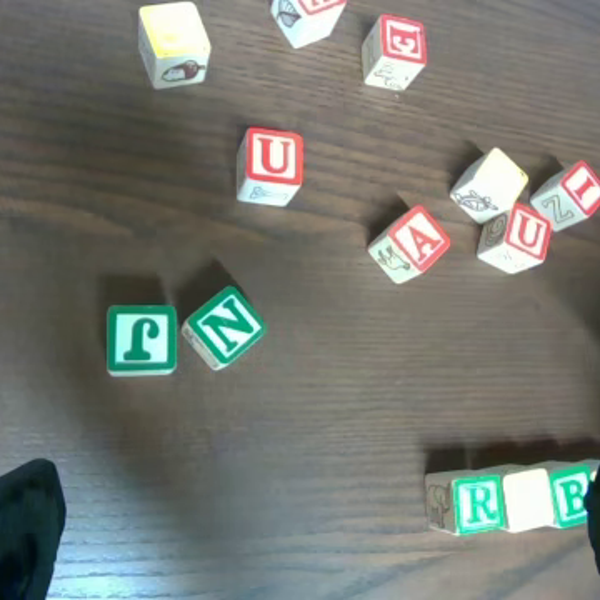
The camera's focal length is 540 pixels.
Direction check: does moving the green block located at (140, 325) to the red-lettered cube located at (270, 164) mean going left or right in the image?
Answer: Right
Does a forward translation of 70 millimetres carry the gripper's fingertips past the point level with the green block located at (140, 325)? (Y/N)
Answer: N
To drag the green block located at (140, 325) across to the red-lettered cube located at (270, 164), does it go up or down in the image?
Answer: Up
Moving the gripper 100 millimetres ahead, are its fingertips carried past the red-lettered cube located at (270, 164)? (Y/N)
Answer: N
